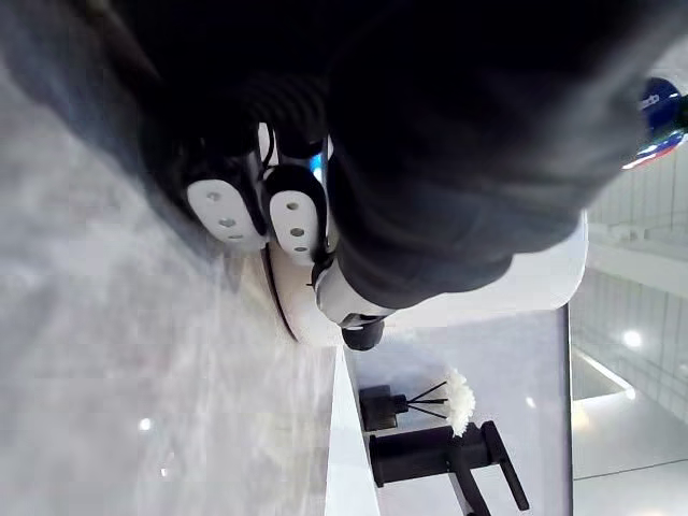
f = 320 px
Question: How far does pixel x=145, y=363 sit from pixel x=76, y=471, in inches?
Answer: I'd say 1.0in.

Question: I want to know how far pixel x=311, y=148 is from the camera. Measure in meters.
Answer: Roughly 0.092m.

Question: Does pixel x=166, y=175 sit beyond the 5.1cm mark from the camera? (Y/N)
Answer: Y.

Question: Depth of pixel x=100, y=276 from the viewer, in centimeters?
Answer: The depth is 7.2cm.

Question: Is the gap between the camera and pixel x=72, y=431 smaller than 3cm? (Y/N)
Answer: N.

